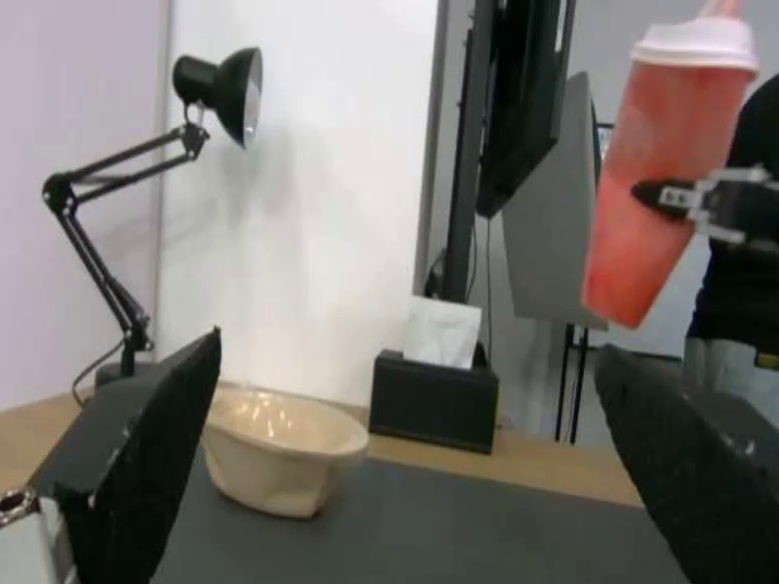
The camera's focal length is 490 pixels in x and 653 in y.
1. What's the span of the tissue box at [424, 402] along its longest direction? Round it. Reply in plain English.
Around 20 cm, longest side.
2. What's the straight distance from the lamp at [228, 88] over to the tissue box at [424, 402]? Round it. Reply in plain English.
Close to 50 cm.
